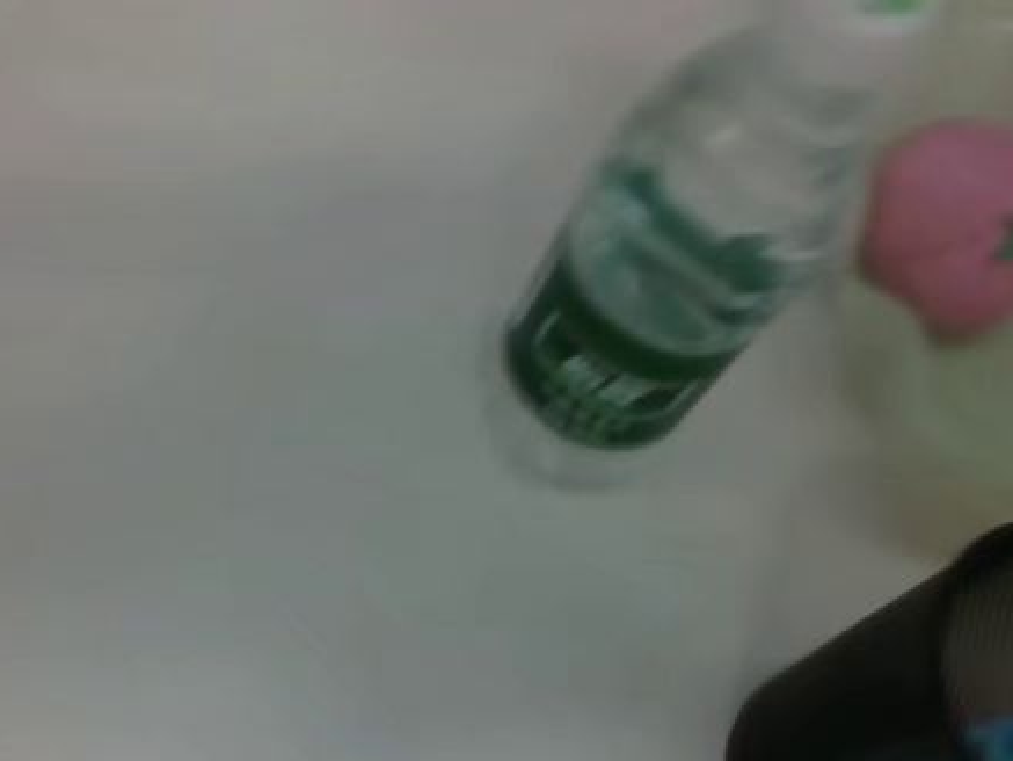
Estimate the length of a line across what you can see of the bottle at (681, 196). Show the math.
Real size ≈ 6.0 cm
Endpoints: (605, 149), (812, 277)
Size in the image = √((812 - 605)² + (277 - 149)²) = 243 px
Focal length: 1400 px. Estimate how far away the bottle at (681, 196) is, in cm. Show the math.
Depth = focal length × real size / size in the image = 1400 × 6.0 / 243 = 34.6 cm
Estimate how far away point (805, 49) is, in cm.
27.9
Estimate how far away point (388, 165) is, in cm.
46.1
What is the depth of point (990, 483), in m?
0.461
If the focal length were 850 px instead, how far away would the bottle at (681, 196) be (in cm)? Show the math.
Depth = focal length × real size / size in the image = 850 × 6.0 / 243 = 21.0 cm
